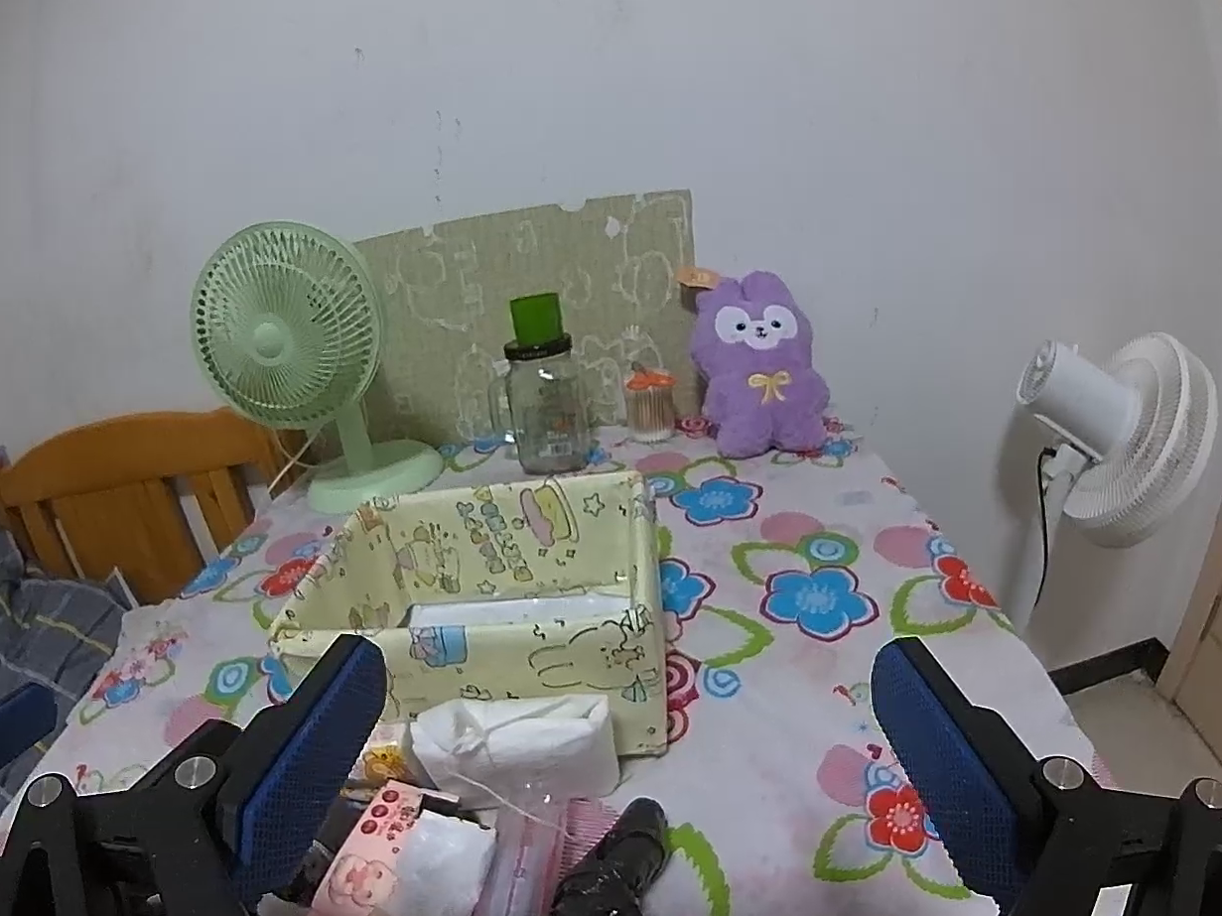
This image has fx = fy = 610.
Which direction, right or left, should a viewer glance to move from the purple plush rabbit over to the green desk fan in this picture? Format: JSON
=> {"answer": "left"}
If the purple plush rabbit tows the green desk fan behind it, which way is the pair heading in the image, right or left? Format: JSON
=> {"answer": "right"}
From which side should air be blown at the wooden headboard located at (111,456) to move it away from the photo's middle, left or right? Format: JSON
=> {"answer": "right"}
